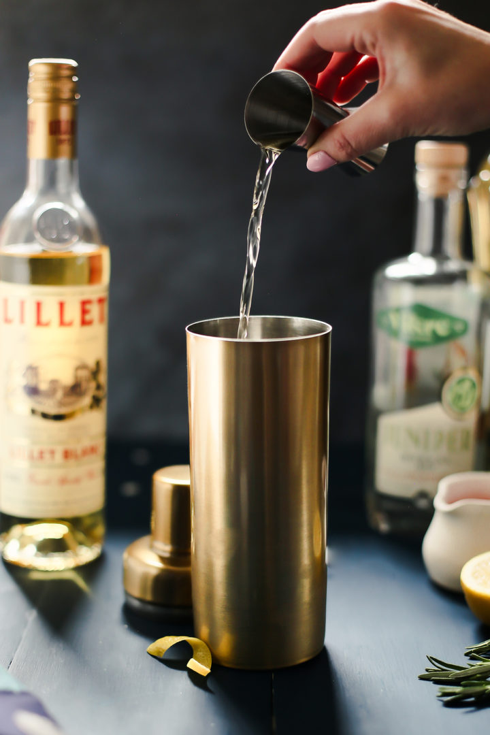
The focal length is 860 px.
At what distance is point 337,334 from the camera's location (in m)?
1.21

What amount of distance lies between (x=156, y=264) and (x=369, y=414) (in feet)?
1.23

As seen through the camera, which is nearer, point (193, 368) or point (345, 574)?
point (193, 368)

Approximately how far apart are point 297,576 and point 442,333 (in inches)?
15.3

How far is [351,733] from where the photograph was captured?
586mm

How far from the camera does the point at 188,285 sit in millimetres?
1194

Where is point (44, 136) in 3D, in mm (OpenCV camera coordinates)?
(-188, -216, 810)

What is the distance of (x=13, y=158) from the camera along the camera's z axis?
1148 mm

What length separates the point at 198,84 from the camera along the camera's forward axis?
1137 millimetres

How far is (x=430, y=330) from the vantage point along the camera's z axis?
93cm

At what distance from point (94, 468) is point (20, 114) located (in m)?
0.53

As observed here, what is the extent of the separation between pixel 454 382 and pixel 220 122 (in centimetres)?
48

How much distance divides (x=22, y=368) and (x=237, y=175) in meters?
0.47

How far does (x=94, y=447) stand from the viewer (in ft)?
2.81

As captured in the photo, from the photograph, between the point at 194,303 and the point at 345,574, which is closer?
the point at 345,574

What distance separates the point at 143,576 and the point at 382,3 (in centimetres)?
50

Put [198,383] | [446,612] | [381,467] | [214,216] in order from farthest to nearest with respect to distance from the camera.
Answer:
1. [214,216]
2. [381,467]
3. [446,612]
4. [198,383]

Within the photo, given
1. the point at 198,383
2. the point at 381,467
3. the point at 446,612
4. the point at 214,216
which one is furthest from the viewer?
the point at 214,216

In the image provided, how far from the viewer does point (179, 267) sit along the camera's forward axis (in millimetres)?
1190

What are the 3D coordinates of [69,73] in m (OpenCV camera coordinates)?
(-0.16, -0.27, 0.80)

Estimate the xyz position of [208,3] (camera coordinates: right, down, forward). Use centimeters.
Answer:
(-5, -47, 112)

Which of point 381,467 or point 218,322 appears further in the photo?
point 381,467

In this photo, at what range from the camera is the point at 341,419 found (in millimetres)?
1230
